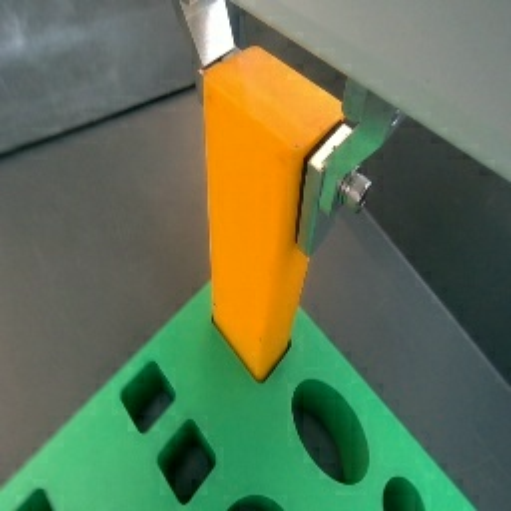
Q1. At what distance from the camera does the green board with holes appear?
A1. 193mm

